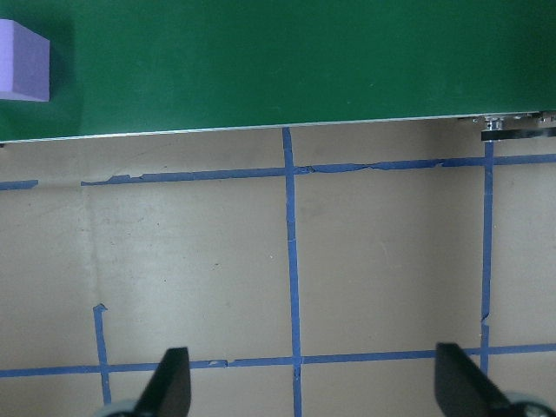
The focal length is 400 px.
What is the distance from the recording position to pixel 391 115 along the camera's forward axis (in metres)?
0.404

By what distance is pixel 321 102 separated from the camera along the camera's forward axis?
15.89 inches

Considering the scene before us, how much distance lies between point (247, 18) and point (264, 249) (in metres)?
0.273

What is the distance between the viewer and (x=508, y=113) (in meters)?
0.408

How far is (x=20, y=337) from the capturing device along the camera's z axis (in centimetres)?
53.8

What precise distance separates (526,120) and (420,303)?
257 mm

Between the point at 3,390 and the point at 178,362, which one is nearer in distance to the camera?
the point at 178,362

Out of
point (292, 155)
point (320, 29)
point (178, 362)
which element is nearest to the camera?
point (178, 362)

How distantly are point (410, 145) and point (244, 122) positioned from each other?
22.4 centimetres

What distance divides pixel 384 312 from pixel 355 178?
0.183 m

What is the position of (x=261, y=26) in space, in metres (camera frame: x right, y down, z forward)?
(-0.019, -0.178, 0.395)

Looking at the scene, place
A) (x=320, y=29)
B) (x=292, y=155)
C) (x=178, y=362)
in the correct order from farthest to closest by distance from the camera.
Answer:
1. (x=292, y=155)
2. (x=320, y=29)
3. (x=178, y=362)

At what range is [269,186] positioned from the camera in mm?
512

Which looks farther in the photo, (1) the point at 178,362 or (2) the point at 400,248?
(2) the point at 400,248

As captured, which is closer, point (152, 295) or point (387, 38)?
point (387, 38)

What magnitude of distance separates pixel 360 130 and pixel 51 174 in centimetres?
39.4

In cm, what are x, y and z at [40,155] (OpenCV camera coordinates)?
(-30.5, -6.7, 50.6)

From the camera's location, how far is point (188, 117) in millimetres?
405

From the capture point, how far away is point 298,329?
0.537m

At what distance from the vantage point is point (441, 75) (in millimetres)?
402

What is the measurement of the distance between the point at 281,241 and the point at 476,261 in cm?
25.7

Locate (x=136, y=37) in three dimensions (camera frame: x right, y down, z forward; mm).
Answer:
(-143, -168, 396)

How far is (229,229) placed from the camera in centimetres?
52.0
